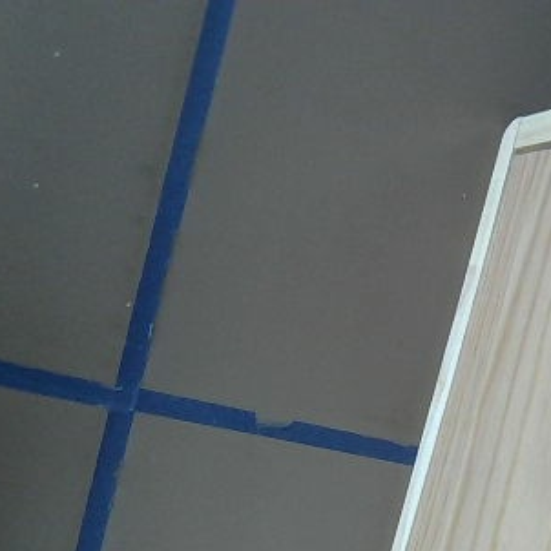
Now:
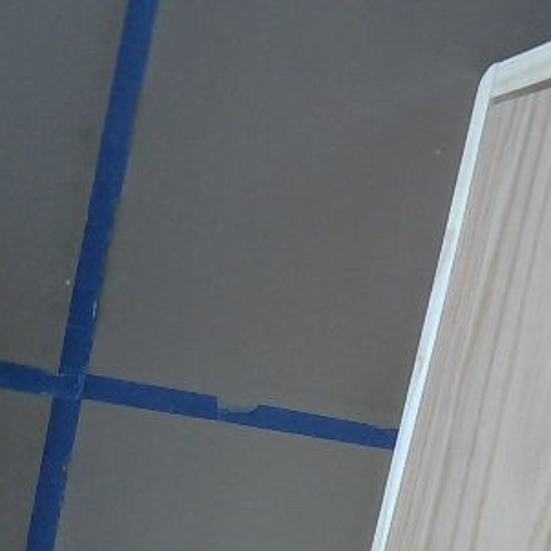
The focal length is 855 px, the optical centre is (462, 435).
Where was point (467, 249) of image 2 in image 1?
[490, 284]
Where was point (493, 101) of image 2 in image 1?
[516, 151]
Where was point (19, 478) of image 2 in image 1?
[73, 482]
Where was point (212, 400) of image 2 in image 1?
[251, 415]
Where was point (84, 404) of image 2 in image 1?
[137, 415]
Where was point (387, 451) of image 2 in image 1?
[407, 467]
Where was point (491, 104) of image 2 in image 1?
[515, 155]
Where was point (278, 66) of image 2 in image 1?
[324, 115]
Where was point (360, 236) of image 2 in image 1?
[391, 269]
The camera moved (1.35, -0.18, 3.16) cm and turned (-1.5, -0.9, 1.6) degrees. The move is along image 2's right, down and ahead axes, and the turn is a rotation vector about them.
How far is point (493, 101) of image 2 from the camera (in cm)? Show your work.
Same point in image 1: (516, 151)
Lens distortion: small
With the camera's turn undone = (516, 151) rotated by (1.5, 0.9, -1.6) degrees = (522, 124)
Parallax in x = 522 − 493 = 29 px
Pixels from centre = 522 − 462 = 60 px
Depth = (focal length × move right − pixels from centre × move ahead) / parallax = (855 × 1.35 − 60 × 3.16) / 29 = (1154.25 − 189.6) / 29 = 964.65 / 29 = 33.3 cm
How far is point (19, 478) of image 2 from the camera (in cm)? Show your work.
Same point in image 1: (73, 482)
Lens distortion: small
With the camera's turn undone = (73, 482) rotated by (1.5, 0.9, -1.6) degrees = (91, 470)
Parallax in x = 91 − 19 = 72 px
Pixels from centre = 91 − 462 = -371 px
Depth = (focal length × move right − pixels from centre × move ahead) / parallax = (855 × 1.35 − (-371) × 3.16) / 72 = (1154.25 − (-1172.36)) / 72 = 2326.61 / 72 = 32.3 cm
